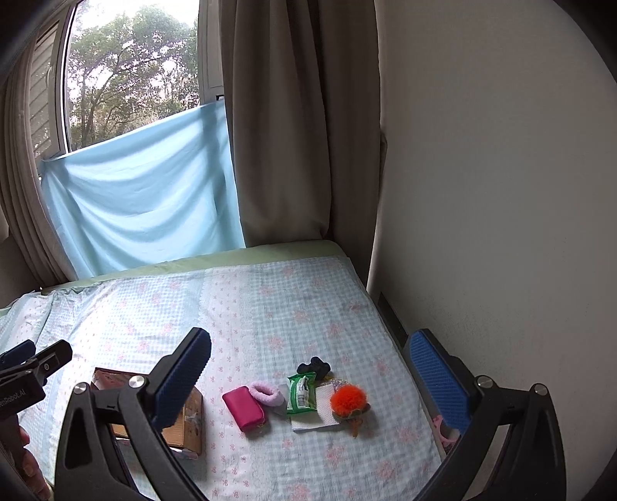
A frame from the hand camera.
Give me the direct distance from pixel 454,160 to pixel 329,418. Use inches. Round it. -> Straight line: 26 inches.
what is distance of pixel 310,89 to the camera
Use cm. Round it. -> The camera is 65 centimetres from pixel 310,89.
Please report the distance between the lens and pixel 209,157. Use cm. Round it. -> Pixel 209,157 sits about 92 centimetres away.
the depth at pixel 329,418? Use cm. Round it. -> Roughly 42 centimetres from the viewpoint.
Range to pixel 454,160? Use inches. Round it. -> About 18 inches from the camera.
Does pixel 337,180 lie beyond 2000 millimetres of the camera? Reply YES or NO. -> NO.
